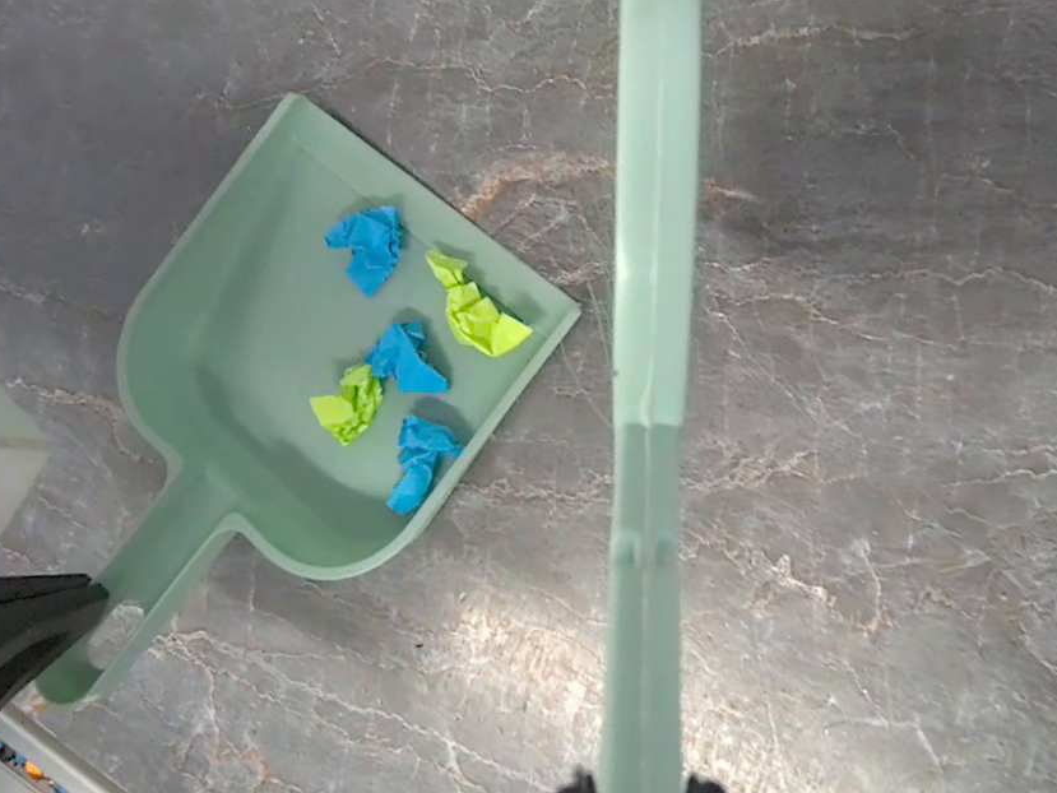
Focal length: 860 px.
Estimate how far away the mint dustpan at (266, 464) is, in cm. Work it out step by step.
Actual size ≈ 12.9 cm
Edges: (119, 356), (392, 556)
Apparent size = sqrt((392 - 119)^2 + (556 - 356)^2) = 338 px
Depth = focal length * actual size / apparent size = 860 * 12.9 / 338 = 32.8 cm
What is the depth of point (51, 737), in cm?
37.2
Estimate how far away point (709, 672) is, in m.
0.284
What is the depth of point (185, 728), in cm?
34.9
